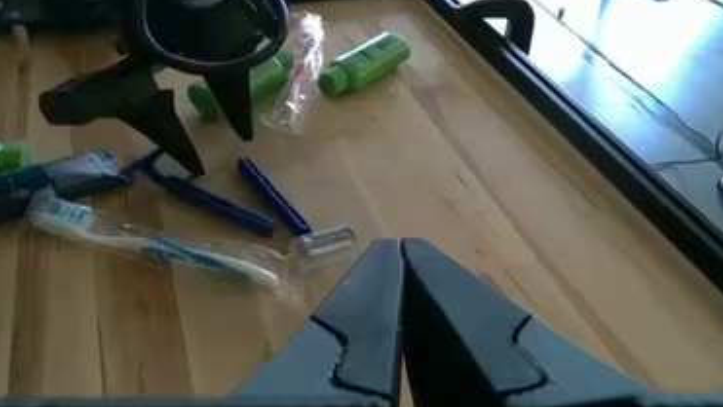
Input: am i right that point [47, 182] is further from camera than point [486, 4]
A) No
B) Yes
Output: A
Input: What's the additional depth of point [474, 139] compared with point [612, 335]?
A) 0.031 meters
B) 0.065 meters
C) 0.134 meters
Output: C
Input: Point [322, 320] is how far from the camera?
A) 0.075 meters
B) 0.035 meters
C) 0.163 meters
D) 0.016 meters
Output: A
Input: Report the depth value at point [608, 92].
A) 8.015 meters
B) 4.235 meters
C) 15.168 meters
D) 2.238 meters
Output: D
Input: How far is point [710, 347] from where the picture was taken?
A) 0.369 meters
B) 0.707 meters
Output: A
Input: How far is point [608, 92] from point [612, 335]?
A) 0.957 meters
B) 2.063 meters
Output: B
